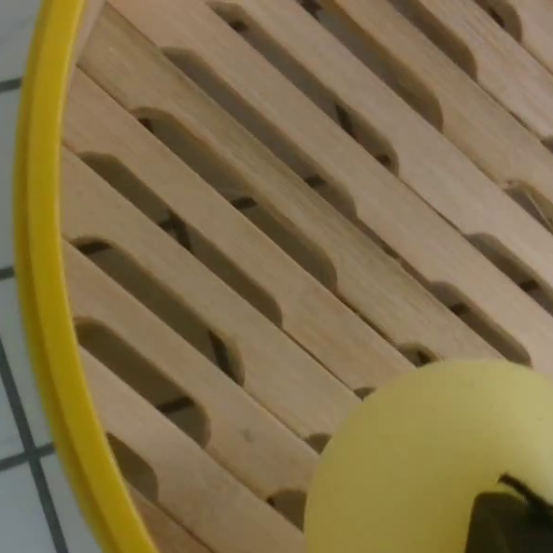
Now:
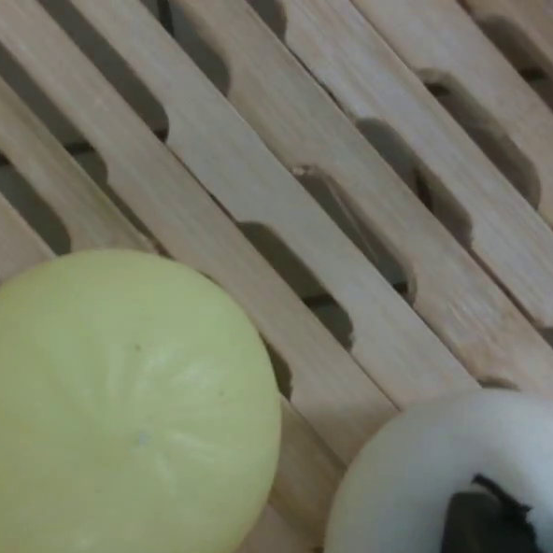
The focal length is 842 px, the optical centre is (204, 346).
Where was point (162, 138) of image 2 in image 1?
[394, 173]
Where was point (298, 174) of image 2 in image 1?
[505, 188]
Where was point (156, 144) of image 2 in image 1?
[391, 178]
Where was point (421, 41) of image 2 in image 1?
out of view
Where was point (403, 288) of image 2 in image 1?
out of view
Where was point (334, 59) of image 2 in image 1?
[517, 92]
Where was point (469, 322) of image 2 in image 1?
out of view
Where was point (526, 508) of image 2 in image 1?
on the gripper
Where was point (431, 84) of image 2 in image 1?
out of view
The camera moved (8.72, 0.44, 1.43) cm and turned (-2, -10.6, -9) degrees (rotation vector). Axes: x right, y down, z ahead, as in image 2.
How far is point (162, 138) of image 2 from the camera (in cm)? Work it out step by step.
In image 1: (394, 173)
Lens distortion: small
Without the rotation = (394, 173) rotated by (2, 10.6, 9) degrees = (598, 177)
Parallax in x = 598 - 162 = 436 px
Pixels from centre = 598 - 204 = 394 px
Depth = (focal length * move right - pixels from centre * move ahead) / parallax = (842 * 8.72 - 394 * 1.43) / 436 = (7342.24 - 563.42) / 436 = 6778.82 / 436 = 15.5 cm
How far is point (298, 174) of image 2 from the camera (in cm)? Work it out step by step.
In image 1: (505, 188)
Lens distortion: small
Without the rotation = (505, 188) rotated by (2, 10.6, 9) degrees = (724, 208)
Parallax in x = 724 - 298 = 426 px
Pixels from centre = 724 - 204 = 520 px
Depth = (focal length * move right - pixels from centre * move ahead) / parallax = (842 * 8.72 - 520 * 1.43) / 426 = (7342.24 - 743.6) / 426 = 6598.64 / 426 = 15.5 cm
